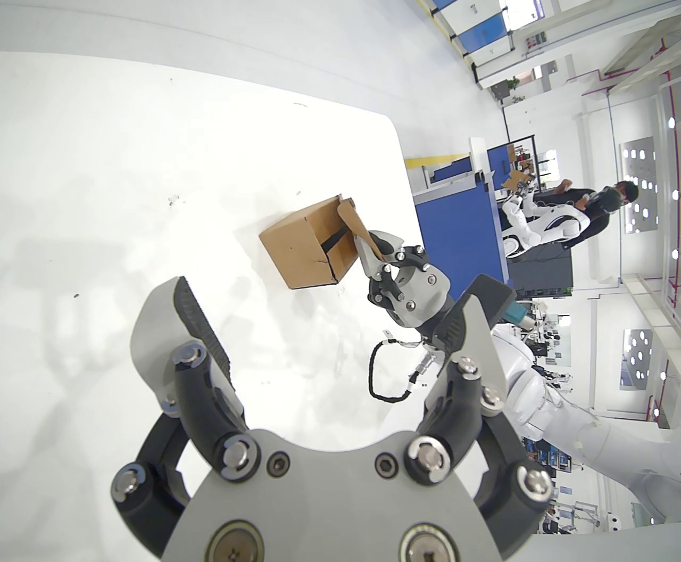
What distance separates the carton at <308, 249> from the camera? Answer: 282 mm
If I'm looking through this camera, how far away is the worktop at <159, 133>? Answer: 235 mm
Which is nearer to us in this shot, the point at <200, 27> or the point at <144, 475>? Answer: the point at <144, 475>
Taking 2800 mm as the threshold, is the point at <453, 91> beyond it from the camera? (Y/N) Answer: Y
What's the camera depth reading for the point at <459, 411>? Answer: 72 mm
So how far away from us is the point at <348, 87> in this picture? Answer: 1793 mm
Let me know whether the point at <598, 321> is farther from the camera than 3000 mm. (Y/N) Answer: Y
